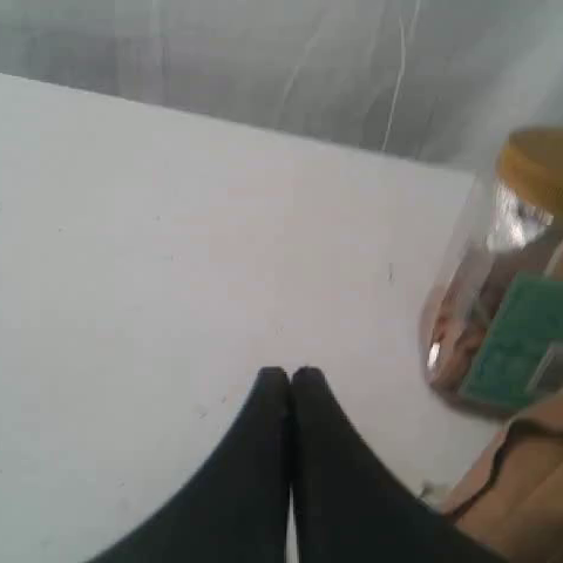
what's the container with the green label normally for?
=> storing food or small items
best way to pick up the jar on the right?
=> Grip it around the body with gentle, even pressure and keep it upright, rather than lifting by the lid.
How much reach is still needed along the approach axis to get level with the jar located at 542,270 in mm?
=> 197 mm
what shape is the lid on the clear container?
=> The lid is round, like a short, wide disc.
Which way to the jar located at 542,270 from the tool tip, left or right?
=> right
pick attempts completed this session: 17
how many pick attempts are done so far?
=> 17 pick attempts have been completed this session.
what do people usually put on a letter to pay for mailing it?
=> a postage stamp
